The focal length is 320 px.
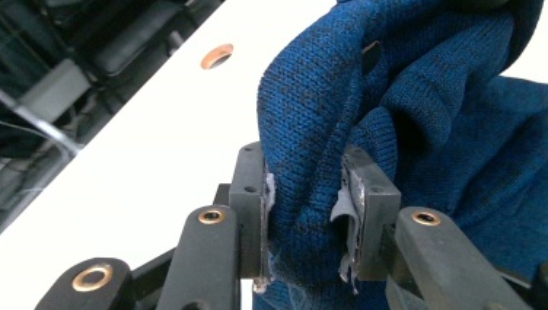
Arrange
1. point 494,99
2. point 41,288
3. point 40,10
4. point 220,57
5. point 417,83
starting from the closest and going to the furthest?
1. point 417,83
2. point 494,99
3. point 41,288
4. point 220,57
5. point 40,10

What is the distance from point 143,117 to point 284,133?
13.03 inches

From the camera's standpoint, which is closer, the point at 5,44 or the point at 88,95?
the point at 5,44

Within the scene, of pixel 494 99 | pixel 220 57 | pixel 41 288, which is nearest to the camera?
pixel 494 99

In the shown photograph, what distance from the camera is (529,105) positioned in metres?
0.187

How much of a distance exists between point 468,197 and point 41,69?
6.328 feet

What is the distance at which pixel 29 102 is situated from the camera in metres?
1.338

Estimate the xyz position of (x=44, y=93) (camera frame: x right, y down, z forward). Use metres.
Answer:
(-0.998, -0.266, 1.358)

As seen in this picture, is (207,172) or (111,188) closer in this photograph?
(207,172)

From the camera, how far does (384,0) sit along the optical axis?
11.0 centimetres

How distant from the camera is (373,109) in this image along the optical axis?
107mm

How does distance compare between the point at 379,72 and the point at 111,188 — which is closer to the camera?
the point at 379,72

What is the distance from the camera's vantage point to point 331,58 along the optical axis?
99mm

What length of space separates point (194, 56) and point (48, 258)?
0.904 feet

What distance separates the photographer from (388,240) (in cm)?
7.1

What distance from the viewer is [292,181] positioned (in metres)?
0.082

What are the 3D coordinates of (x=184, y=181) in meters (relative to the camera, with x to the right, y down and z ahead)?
(-0.079, 0.023, 0.280)

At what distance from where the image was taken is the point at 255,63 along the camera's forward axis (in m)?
0.346

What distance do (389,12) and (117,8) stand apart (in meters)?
1.339

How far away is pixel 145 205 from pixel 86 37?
104.3cm

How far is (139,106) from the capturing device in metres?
0.389

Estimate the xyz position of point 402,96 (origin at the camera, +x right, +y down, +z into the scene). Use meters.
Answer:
(0.046, -0.021, 0.114)

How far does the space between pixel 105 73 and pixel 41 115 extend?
0.552 m
